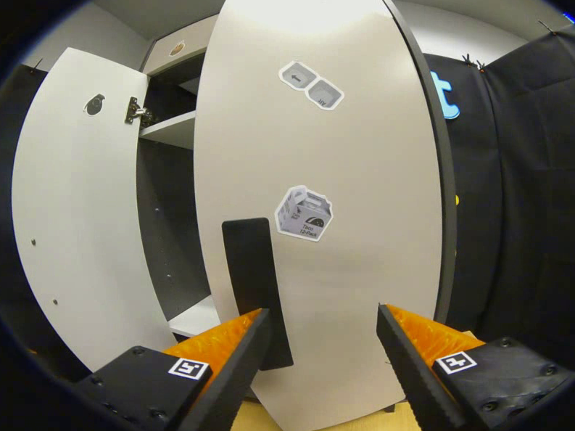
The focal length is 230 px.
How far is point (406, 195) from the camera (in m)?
0.241
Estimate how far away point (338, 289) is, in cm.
24.3
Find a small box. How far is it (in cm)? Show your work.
Location: (303, 212)
Opposite edges: (281, 203), (326, 227)
Size in the image = √((326 - 281)² + (227 - 203)²) = 51 px
Physical size ≈ 5.5 cm
Distance from the camera = focal length · physical size / size in the image = 230 · 5.5 / 51 = 24.8 cm
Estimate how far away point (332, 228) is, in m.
0.240
